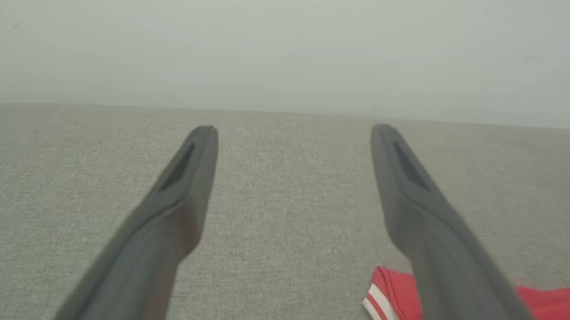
1. By what amount is pixel 184,82 deeper than pixel 366,308, in centimetres? Just the number.
38
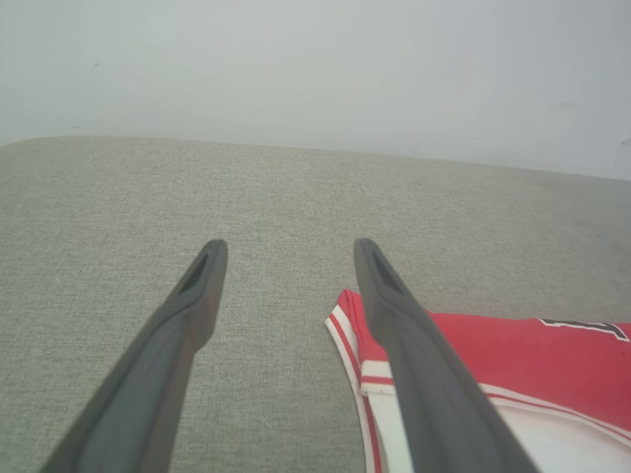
2. By what amount is pixel 589,173 deeper than pixel 39,396, in centimetres? Just the number.
56
